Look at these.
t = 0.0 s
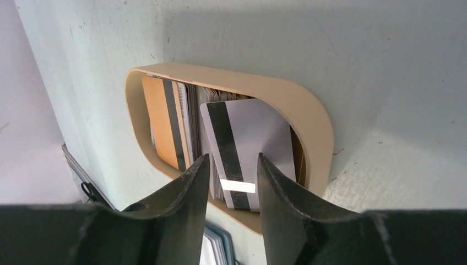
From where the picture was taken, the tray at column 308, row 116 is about 12.3 cm away.
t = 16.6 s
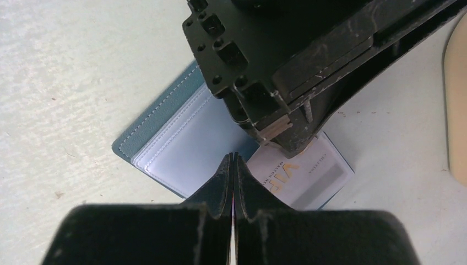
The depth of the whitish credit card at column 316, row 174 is 17.3 cm.
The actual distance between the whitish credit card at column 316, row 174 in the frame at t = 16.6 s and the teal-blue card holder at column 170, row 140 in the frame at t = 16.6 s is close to 10.6 cm.
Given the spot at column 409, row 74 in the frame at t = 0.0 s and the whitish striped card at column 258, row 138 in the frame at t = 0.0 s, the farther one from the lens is the whitish striped card at column 258, row 138 in the frame at t = 0.0 s.
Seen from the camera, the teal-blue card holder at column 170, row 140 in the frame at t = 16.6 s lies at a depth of 14.5 cm.
